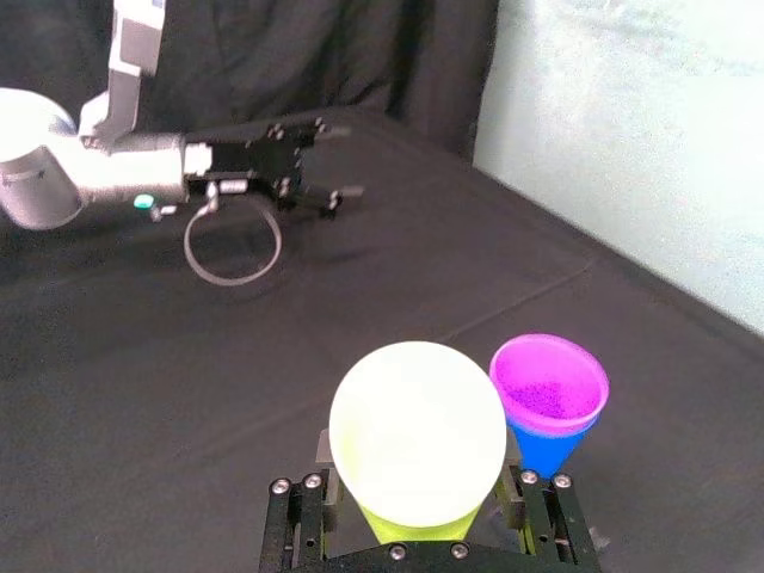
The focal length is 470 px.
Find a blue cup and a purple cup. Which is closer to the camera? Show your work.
Blue cup: at (548, 448), depth ≈ 25.8 cm
Purple cup: at (549, 380), depth ≈ 30.3 cm
Depths: 25.8 < 30.3
Answer: blue cup
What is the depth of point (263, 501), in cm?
30.2
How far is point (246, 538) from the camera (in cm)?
28.4
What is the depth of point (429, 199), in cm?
61.1
